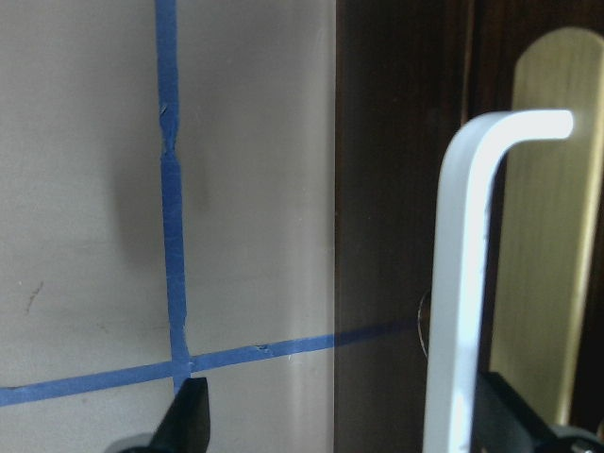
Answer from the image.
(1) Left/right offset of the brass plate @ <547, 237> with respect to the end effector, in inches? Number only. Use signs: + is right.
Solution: 2.2
